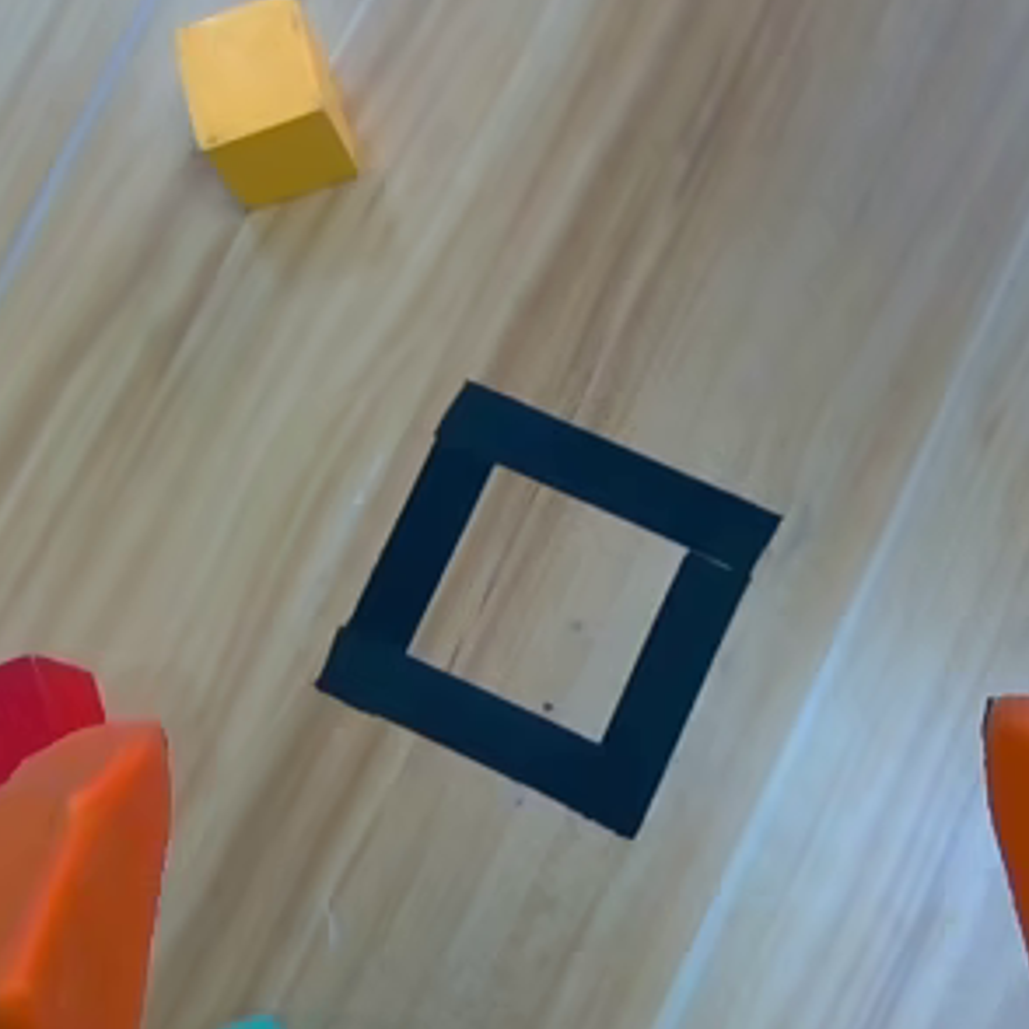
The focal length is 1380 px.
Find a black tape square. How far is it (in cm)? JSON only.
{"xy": [610, 775], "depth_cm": 39.1}
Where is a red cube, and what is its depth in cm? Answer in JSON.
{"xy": [12, 708], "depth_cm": 37.7}
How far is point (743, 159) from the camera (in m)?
0.411
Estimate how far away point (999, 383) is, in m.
0.391
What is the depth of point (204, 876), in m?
0.404
